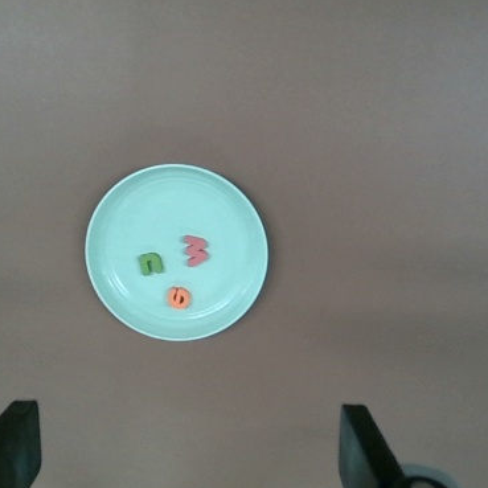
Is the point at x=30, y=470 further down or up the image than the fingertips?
down
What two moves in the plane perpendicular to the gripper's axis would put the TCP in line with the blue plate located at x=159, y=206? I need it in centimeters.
6.1 centimeters left, then 3.8 centimeters up
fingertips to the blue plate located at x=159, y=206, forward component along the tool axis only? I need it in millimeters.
406 millimeters
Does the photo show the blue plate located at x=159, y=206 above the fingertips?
yes
